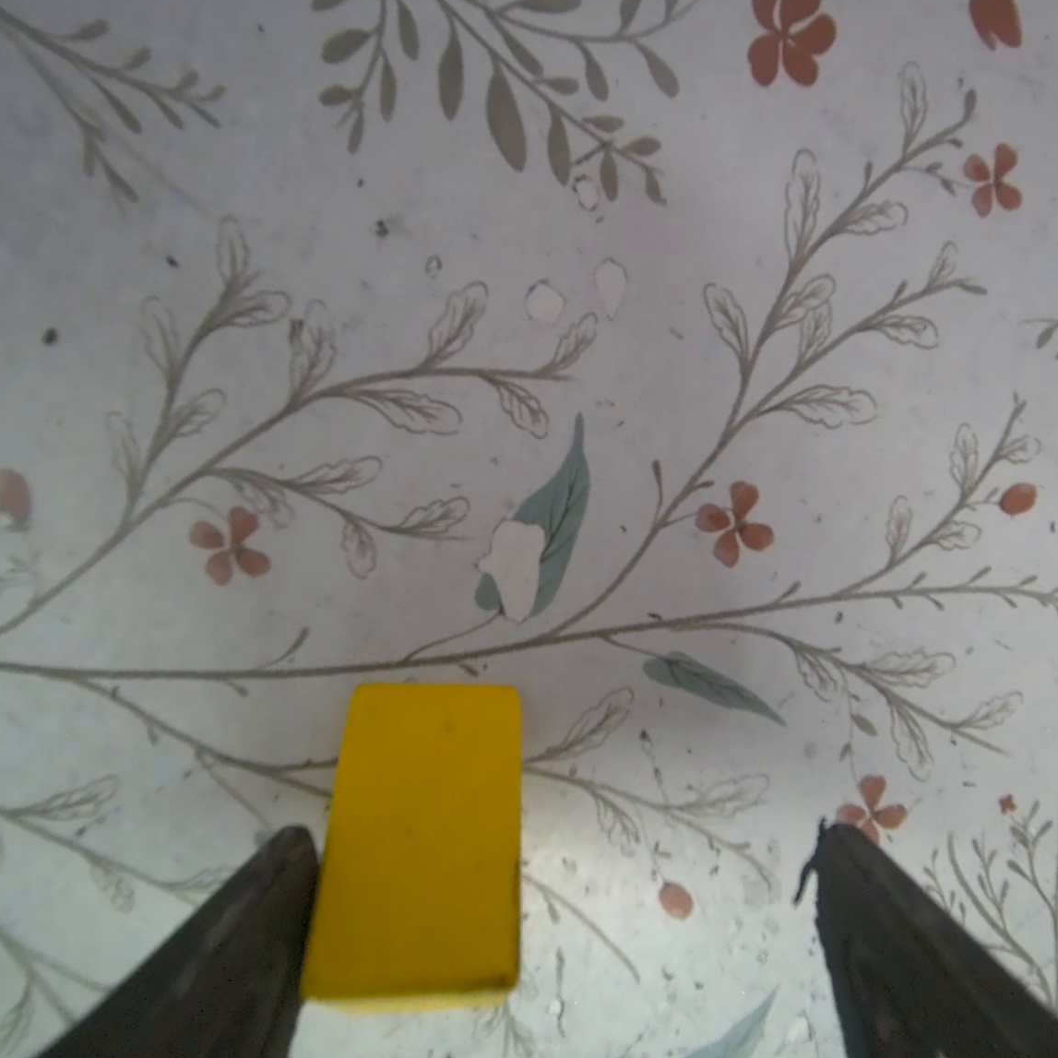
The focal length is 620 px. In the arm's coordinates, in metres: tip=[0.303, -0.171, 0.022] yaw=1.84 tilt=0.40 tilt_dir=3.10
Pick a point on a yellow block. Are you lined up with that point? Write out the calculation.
Yellow block: at (414, 941)
Where the gripper would land: (554, 790)
Gap right in the picture ≈ -0.022 m
Gap up in the picture ≈ -0.001 m
Picture right, in the arm's axes = (cos(yaw), sin(yaw)) = (cos(1.84), sin(1.84)) = (-0.266, 0.964)
Picture up, in the arm's axes = (-sin(yaw), cos(yaw)) = (-0.964, -0.266)
Move = gap right × picture right + gap up × picture up = -0.022 × (-0.266, 0.964) + (-0.001) × (-0.964, -0.266) = (0.007, -0.021) m
Goal = tip + move = (0.303, -0.171) + (0.007, -0.021) = (0.310, -0.192) m
Length of the move = √(0.007² + (-0.021)²) = 0.022 m
Lined up (within 0.02 m)? 0.022 ≥ 0.02, so no
